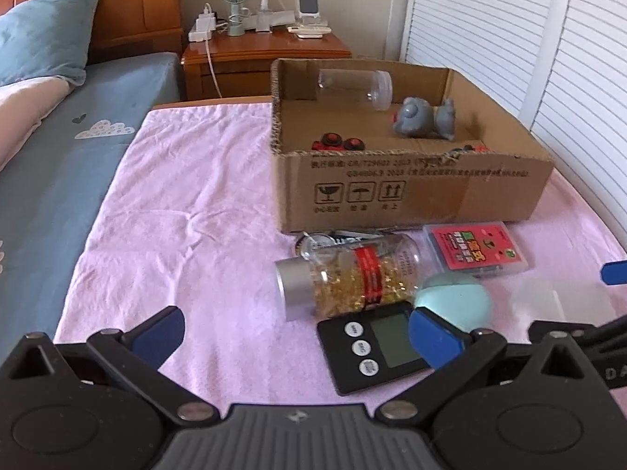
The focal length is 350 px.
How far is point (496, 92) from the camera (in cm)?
75.0
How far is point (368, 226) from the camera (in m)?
0.278
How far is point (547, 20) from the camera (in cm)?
47.5
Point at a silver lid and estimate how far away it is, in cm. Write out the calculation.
Location: (294, 275)
Edge pixels: (291, 258), (301, 319)
Apparent span = √((301 − 291)² + (319 − 258)²) = 62 px
Real span ≈ 3.8 cm
Distance from the camera = focal length × real span / apparent span = 350 × 3.8 / 62 = 21.5 cm
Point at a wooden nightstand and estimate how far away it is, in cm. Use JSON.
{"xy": [240, 59], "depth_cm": 85.1}
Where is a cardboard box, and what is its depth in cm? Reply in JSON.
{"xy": [405, 183], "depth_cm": 24.9}
